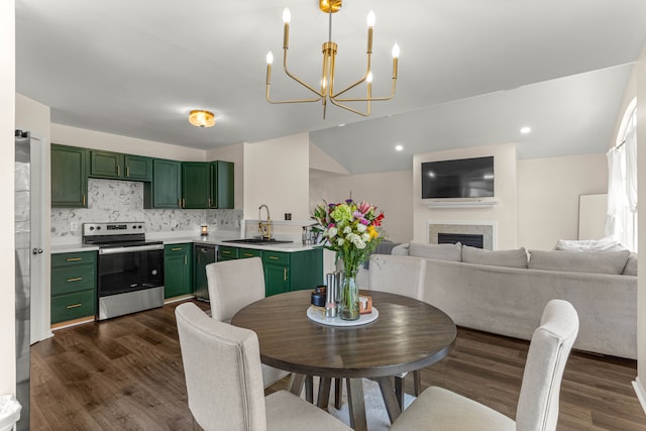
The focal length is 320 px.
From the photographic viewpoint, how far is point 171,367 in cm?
260

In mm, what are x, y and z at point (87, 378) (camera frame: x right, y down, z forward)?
(-1772, 1222, 2443)

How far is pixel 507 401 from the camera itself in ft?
6.88

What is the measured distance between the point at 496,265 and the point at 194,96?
3.36m

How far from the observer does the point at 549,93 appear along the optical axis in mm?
5023

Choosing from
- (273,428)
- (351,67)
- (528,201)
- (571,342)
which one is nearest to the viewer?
(571,342)

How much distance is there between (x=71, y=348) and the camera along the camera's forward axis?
298 centimetres

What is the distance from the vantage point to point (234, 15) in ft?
5.90

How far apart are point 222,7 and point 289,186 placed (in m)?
3.94

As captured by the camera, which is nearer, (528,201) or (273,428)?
(273,428)

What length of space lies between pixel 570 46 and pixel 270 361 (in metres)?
2.64

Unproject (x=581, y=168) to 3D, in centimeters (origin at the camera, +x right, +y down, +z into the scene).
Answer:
(489, -90, 614)

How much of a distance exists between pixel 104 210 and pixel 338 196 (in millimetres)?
5917

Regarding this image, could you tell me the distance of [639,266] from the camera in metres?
2.23

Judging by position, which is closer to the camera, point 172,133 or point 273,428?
point 273,428

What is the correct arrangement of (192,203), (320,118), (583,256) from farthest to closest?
(192,203) → (320,118) → (583,256)

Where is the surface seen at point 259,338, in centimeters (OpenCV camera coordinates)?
(-26, 51, 134)

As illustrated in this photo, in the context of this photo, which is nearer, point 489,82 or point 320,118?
point 489,82

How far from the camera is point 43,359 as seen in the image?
276 cm

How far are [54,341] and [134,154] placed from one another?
8.05 feet

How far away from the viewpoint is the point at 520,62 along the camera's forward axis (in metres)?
2.36

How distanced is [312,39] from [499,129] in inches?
202

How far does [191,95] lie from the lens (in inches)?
119
